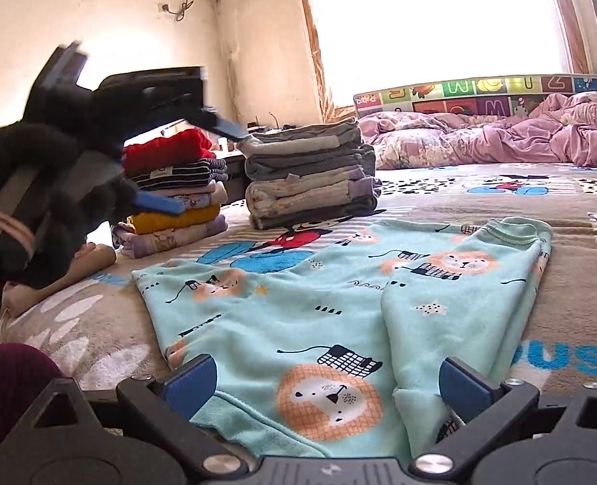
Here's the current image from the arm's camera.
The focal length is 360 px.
Depth estimate for pixel x=90, y=189, please. [cm] Format: JSON -> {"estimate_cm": 22.2}
Find the real distance, not the image one, between pixel x=262, y=211 and pixel x=90, y=189. [cm] Format: JSON -> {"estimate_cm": 46.0}
distance camera pixel x=486, y=97
[cm] Format: JSON -> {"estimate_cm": 150.1}
What's the range from the camera to pixel x=262, y=211, in cm? Format: JSON -> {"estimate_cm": 67.6}
Is distance camera to pixel x=155, y=18 smaller than 300 cm? Format: JSON -> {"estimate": true}
From the camera's point of view, which is nearer: pixel x=229, y=22 or pixel x=503, y=270? Format: JSON -> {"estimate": "pixel x=503, y=270"}
How far are pixel x=503, y=270 and pixel x=229, y=22 from each other, in cm? Format: JSON -> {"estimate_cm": 273.1}
Tell me how far into the scene pixel x=329, y=362 sits, measured from the camera. [cm] Format: JSON -> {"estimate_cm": 21.2}
